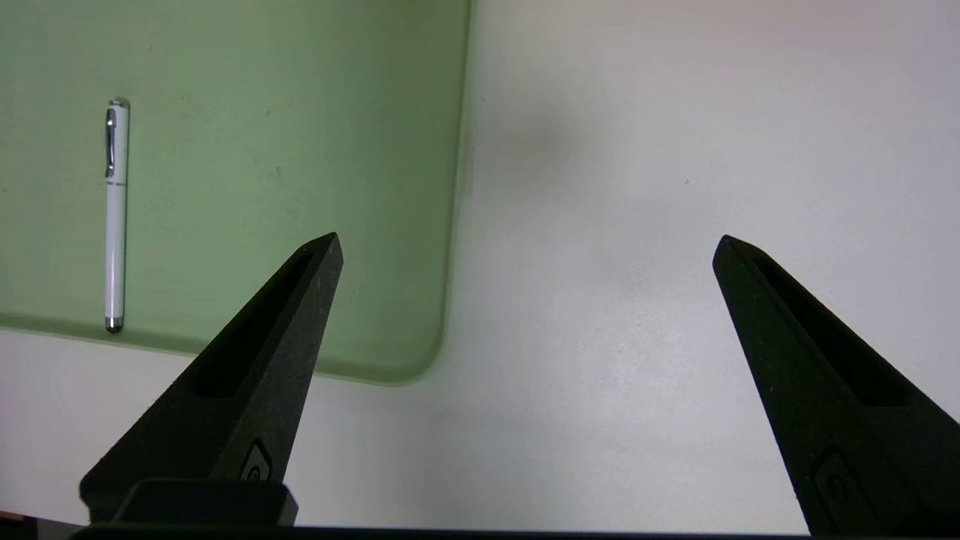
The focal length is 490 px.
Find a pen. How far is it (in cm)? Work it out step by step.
Location: (115, 217)
Edge pixels: (112, 332), (118, 99)
Span in the image = sqrt((118 - 112)**2 + (332 - 99)**2) = 233 px
Physical span ~ 14.0 cm
Distance = focal length * physical span / span in the image = 490 * 14.0 / 233 = 29.4 cm
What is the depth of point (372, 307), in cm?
28.6
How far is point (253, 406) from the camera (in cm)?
7.9
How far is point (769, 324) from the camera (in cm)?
10.2
